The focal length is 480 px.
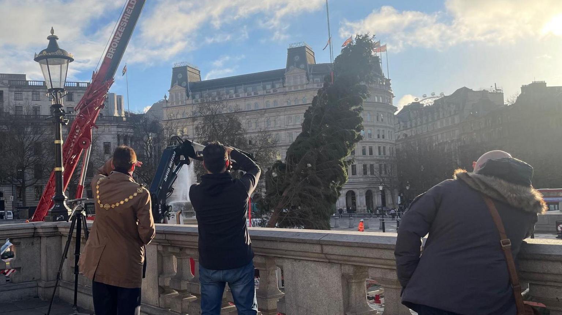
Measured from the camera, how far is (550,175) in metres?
48.3

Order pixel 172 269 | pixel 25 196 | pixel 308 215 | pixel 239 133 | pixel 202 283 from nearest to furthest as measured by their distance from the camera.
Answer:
pixel 202 283 < pixel 172 269 < pixel 308 215 < pixel 239 133 < pixel 25 196

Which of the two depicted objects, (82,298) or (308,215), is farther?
(308,215)

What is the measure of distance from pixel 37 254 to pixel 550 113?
2503 inches

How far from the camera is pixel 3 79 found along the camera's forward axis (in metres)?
75.7

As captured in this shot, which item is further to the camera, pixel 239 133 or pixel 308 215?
pixel 239 133

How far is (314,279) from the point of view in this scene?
3.89 meters

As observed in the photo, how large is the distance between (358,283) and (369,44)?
2764 cm

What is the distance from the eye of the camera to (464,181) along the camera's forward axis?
2629 millimetres

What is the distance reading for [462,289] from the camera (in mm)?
2521

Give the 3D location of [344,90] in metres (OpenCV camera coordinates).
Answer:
(3.71, -3.92, 28.44)

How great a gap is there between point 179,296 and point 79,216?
5.49ft

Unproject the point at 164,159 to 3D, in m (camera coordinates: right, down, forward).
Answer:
(-2.92, 0.04, 12.11)

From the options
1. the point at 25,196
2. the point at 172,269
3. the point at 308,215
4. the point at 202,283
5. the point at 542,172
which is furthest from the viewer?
the point at 25,196

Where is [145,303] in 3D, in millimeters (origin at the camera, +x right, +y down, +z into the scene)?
(-1592, 1725, 5703)

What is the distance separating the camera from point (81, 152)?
1559cm

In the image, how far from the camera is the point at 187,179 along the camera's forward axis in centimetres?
2144

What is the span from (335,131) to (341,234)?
24123mm

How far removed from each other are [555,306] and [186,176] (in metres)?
19.6

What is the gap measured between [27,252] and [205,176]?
16.9ft

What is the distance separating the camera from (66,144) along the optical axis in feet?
51.3

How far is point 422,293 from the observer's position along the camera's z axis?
8.53ft
